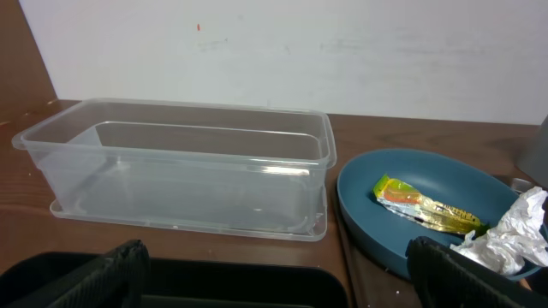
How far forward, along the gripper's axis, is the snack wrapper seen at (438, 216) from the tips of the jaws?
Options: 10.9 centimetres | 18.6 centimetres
18.6 centimetres
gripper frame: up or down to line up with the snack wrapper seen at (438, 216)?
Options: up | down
down
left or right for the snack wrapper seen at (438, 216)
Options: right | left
right
